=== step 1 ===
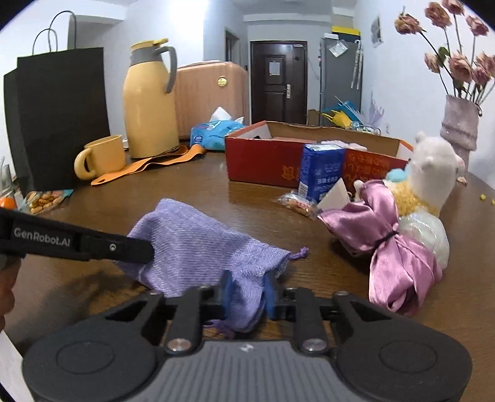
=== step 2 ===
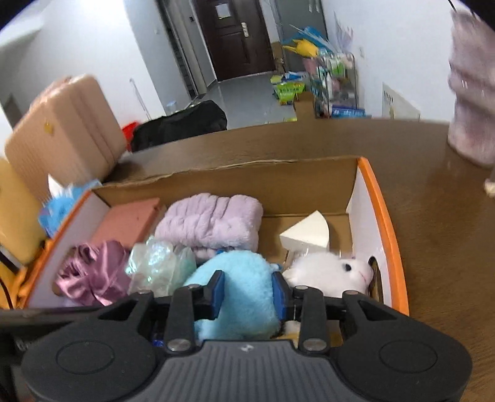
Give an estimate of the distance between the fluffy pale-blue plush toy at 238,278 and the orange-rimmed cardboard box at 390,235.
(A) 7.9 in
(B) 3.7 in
(B) 3.7 in
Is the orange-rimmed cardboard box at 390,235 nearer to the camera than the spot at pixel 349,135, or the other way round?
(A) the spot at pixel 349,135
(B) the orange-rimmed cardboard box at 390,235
(B) the orange-rimmed cardboard box at 390,235
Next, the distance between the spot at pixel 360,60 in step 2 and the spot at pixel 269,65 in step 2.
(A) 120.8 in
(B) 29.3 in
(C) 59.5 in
(A) 120.8 in
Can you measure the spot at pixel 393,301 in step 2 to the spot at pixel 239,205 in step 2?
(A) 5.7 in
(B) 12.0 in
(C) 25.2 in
(A) 5.7 in
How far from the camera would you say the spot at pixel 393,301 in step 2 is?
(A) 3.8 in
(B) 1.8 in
(A) 3.8 in
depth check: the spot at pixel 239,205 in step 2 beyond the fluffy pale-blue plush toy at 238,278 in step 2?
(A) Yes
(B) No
(A) Yes
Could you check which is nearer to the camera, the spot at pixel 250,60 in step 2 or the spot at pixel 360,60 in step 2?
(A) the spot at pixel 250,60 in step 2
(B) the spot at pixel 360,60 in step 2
(B) the spot at pixel 360,60 in step 2
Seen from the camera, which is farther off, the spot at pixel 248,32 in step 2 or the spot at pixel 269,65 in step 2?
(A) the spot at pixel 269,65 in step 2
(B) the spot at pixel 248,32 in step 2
(A) the spot at pixel 269,65 in step 2
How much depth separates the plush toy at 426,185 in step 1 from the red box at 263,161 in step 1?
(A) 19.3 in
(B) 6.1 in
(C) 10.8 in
(B) 6.1 in
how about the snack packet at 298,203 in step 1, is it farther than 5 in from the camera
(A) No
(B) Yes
(B) Yes
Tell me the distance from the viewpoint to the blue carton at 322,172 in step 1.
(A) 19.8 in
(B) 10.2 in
(B) 10.2 in
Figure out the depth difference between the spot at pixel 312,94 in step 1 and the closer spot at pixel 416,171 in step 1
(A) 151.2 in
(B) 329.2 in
(A) 151.2 in
